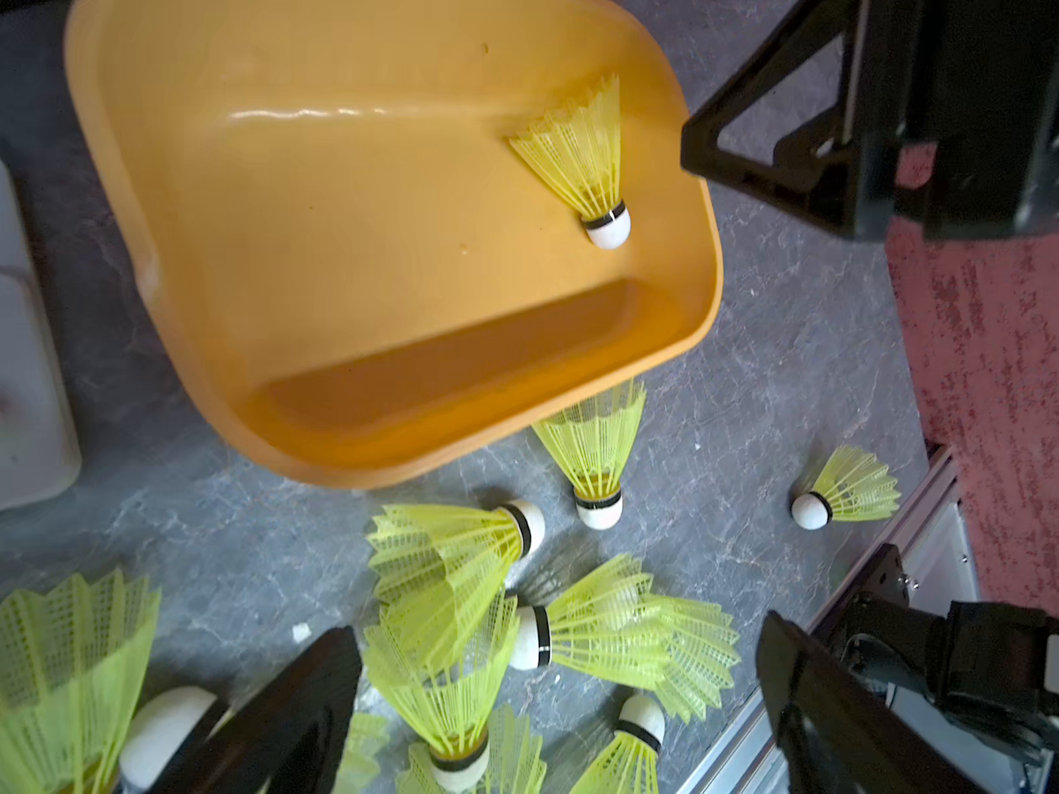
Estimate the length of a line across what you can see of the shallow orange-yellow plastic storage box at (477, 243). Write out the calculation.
Physical size: about 24.4 cm
Edge pixels: (127, 243), (719, 243)
Size in pixels = 719 - 127 = 592 px
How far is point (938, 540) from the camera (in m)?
0.548
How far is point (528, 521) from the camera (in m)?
0.220
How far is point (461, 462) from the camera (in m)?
0.230
